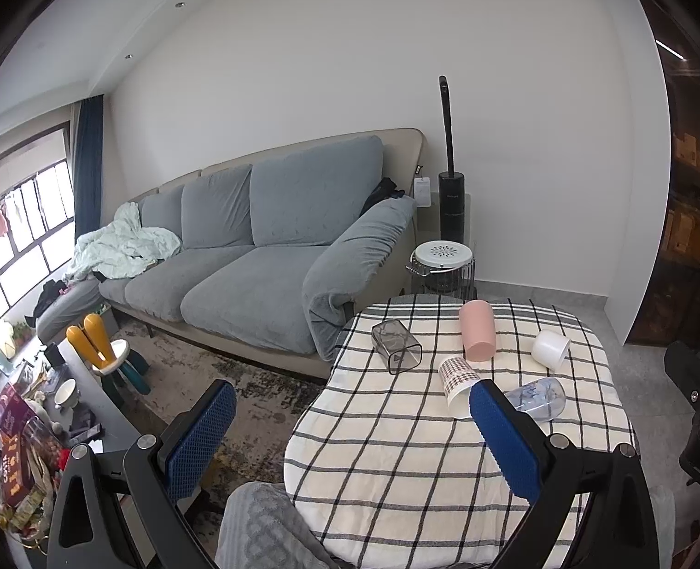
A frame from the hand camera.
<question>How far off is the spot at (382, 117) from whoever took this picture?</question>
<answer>Somewhere near 1.28 metres.</answer>
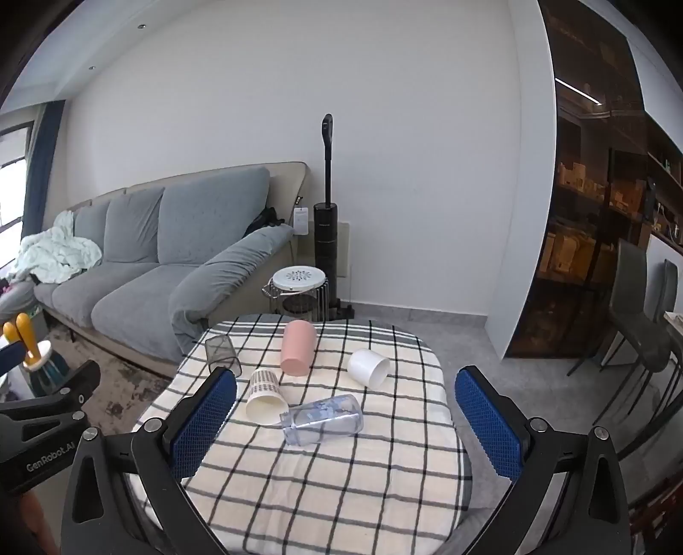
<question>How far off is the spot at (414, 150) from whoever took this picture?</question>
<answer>Somewhere near 1.21 metres.</answer>
